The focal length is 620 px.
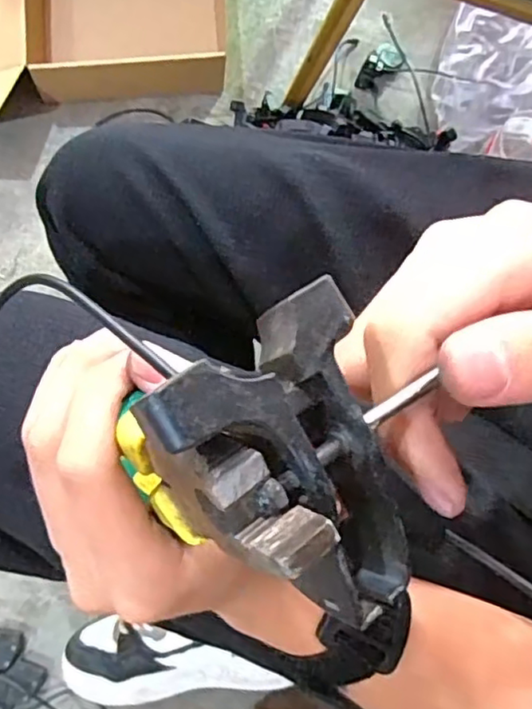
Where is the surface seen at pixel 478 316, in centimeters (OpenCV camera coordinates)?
(4.8, -1.0, 14.6)

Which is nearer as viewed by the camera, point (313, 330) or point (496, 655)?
point (313, 330)

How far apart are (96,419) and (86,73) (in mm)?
744

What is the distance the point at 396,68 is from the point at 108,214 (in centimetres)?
63.1

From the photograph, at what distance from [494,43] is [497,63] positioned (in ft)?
0.095

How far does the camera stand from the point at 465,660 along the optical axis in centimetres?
26.7

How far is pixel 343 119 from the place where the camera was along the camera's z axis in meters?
0.792

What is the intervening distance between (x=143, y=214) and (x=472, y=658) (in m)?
0.321

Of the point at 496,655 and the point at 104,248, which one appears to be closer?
the point at 496,655

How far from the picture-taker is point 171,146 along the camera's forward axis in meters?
0.434

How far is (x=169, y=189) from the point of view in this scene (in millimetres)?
422

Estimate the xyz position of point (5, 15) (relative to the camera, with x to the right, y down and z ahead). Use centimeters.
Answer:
(-34.9, -45.7, 77.1)

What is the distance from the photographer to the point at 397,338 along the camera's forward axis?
0.476ft

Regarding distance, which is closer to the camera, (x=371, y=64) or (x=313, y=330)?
(x=313, y=330)

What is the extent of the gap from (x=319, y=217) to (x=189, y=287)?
105 mm

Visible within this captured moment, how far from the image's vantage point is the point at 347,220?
15.87 inches

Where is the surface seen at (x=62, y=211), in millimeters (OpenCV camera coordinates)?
(-153, -108, 445)

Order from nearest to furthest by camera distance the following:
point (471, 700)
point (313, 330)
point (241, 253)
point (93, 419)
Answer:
1. point (313, 330)
2. point (93, 419)
3. point (471, 700)
4. point (241, 253)

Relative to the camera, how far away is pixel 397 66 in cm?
89.4

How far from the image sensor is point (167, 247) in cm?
43.2

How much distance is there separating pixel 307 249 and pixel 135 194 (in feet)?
0.421

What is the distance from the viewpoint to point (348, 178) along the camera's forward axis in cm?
41.6

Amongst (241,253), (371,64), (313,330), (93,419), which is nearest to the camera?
(313,330)
